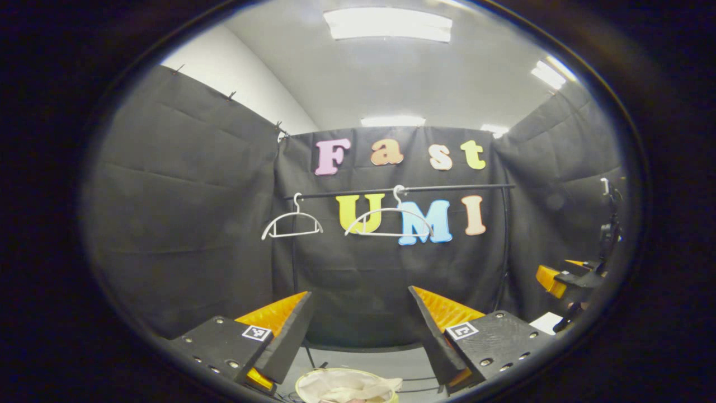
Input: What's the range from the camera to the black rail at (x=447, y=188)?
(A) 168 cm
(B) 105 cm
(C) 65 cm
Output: C
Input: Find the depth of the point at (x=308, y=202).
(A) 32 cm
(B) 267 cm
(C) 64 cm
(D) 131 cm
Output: D
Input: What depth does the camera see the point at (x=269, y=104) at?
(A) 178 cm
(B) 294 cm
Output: A
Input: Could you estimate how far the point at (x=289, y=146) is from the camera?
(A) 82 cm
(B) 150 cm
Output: B
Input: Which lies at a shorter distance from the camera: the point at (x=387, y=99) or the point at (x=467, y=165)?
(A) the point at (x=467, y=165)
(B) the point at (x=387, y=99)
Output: A
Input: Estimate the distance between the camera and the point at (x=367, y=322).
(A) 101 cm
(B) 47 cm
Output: A
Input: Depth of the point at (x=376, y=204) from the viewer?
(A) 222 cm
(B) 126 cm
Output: B
